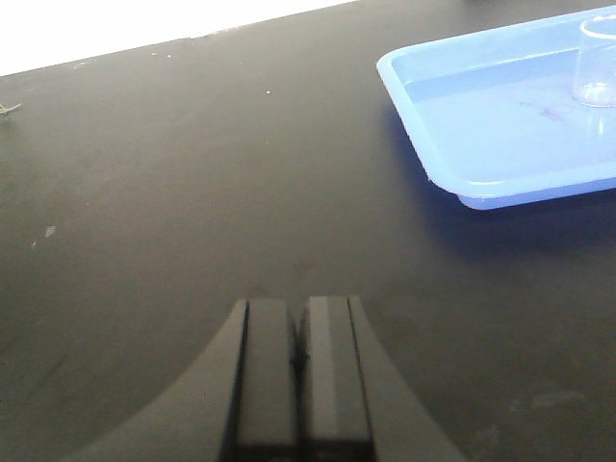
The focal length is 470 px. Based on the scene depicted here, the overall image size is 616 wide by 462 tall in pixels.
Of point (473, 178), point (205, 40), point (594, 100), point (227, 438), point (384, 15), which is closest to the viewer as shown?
point (227, 438)

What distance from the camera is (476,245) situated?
290 mm

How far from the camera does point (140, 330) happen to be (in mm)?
291

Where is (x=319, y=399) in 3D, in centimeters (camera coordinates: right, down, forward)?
(0.3, 3.2, 8.0)

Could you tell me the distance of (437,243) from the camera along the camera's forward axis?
0.299 meters

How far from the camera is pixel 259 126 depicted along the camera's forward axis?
478mm

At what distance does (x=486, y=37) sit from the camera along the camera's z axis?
460 mm

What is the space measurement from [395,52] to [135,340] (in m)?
0.357

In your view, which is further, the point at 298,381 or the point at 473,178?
the point at 473,178

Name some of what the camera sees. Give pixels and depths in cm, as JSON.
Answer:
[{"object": "blue tray", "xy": [452, 115], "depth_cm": 41.4}]

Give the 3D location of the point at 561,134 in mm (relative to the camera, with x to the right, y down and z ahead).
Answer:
(197, -57, 361)

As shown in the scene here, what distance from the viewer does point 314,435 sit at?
73 millimetres

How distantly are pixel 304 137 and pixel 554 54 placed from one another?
25.6cm

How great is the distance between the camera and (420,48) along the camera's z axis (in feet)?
1.532

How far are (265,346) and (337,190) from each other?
0.906 ft

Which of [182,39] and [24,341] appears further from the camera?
[182,39]

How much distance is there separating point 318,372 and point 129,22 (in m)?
0.804

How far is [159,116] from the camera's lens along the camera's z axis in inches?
21.52
